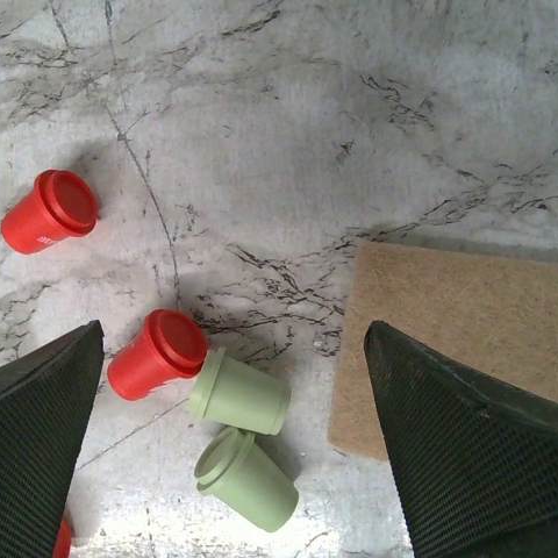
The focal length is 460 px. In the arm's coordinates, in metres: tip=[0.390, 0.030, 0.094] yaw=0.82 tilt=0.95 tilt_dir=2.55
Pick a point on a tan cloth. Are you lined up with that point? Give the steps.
Tan cloth: at (526, 322)
Spot straight below the gripper: (265, 325)
Gap right in the picture ≈ 0.113 m
Gap up in the picture ≈ 0.002 m
Picture right, in the arm's axes = (cos(yaw), sin(yaw)) = (cos(0.82), sin(0.82)) = (0.682, 0.731)
Picture up, in the arm's axes = (-sin(yaw), cos(yaw)) = (-0.731, 0.682)
Move = gap right * picture right + gap up * picture up = 0.113 * (0.682, 0.731) + 0.002 * (-0.731, 0.682) = (0.076, 0.084) m
New position = tip + move = (0.390, 0.030) + (0.076, 0.084) = (0.466, 0.114) m
Distance to move = sqrt(0.076^2 + 0.084^2) = 0.113 m
Lined up (within 0.02 m)? 0.113 >= 0.02, so no
